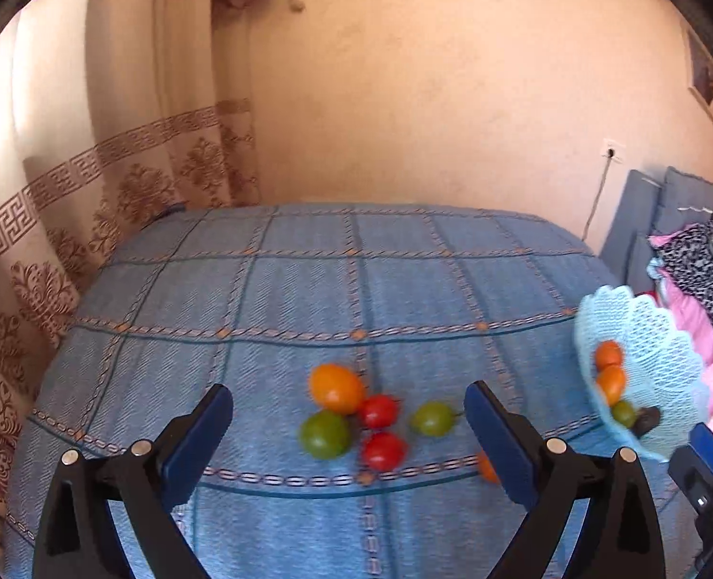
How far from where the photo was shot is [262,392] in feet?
0.695

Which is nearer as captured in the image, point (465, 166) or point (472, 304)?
point (472, 304)

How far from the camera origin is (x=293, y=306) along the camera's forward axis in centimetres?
28.6

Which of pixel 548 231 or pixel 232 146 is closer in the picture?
pixel 548 231

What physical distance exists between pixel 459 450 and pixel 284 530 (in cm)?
13.6

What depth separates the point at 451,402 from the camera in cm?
21.6

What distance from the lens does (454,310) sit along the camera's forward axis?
0.293 metres

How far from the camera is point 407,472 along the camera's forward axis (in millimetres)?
172

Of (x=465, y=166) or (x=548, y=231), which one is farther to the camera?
(x=465, y=166)

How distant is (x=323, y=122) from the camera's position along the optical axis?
2.926 feet

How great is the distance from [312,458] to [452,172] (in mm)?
1073

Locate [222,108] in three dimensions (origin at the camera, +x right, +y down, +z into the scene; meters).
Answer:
(-0.432, -0.599, 0.752)

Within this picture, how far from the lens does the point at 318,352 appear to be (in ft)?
0.817

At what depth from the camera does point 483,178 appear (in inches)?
39.81

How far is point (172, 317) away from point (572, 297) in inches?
18.72

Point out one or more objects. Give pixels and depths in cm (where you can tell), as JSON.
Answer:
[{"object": "blue-clothed table", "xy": [304, 283], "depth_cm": 31.4}, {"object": "patterned curtain", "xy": [56, 254]}]

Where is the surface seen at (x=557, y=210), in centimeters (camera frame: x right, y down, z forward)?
(91.5, -36.7, 107.1)

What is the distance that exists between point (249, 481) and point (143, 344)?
6.86 inches
